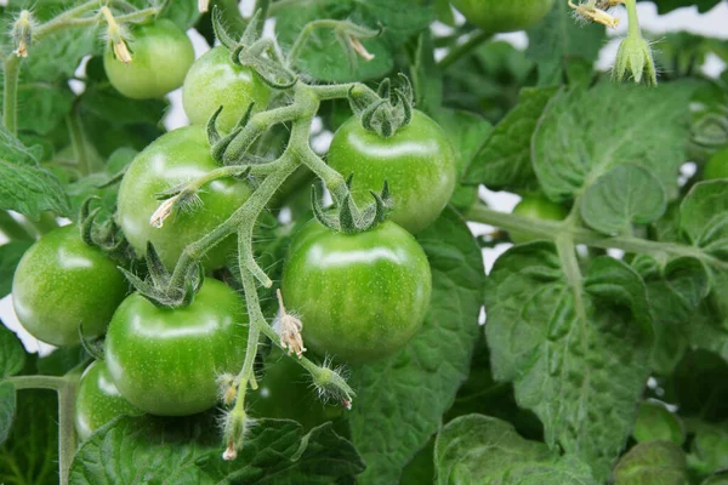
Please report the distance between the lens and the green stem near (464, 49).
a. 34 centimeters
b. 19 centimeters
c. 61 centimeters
c
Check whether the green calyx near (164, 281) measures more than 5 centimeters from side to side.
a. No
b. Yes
a
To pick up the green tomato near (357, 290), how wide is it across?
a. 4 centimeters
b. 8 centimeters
a
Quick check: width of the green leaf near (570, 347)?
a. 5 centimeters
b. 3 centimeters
a
